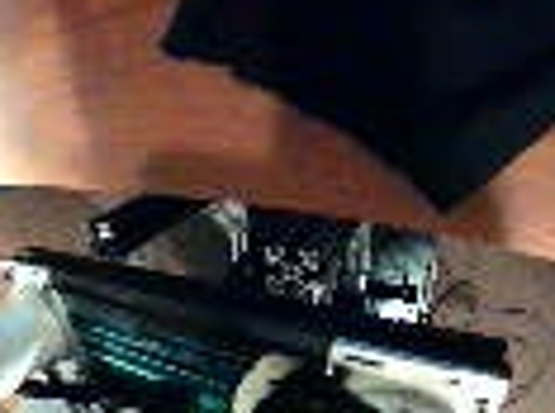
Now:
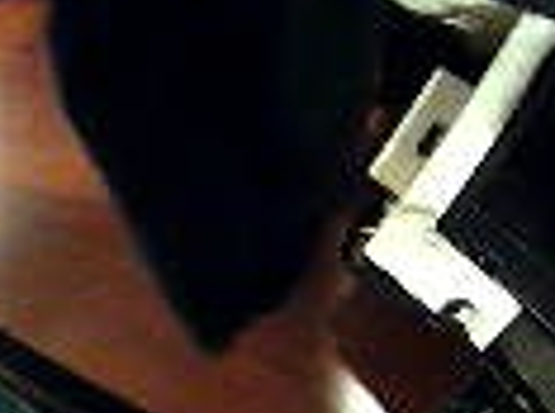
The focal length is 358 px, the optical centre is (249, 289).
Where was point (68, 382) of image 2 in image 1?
[169, 284]
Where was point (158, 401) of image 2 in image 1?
[293, 194]
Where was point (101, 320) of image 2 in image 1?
[241, 132]
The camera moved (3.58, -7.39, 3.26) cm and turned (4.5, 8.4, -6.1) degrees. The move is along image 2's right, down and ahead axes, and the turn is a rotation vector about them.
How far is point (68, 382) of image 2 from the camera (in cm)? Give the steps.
Match in image 1: (169, 284)
Lens distortion: too large to triangulate
Depth: about 30.1 cm
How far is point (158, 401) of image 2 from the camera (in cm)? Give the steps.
Match in image 1: (293, 194)
Lens distortion: small
Corrected for the turn = (293, 194) rotated by (-4.5, -8.4, 6.1) degrees = (248, 227)
Disparity in y = 227 - 401 = -174 px
Pixels from centre = 227 - 289 = -62 px
Depth = (focal length * move down - pixels from centre * move ahead) / disparity = (358 * (-7.39) - (-62) * 3.26) / (-174) = (-2645.62 - (-202.12)) / (-174) = -2443.5 / (-174) = 14.0 cm
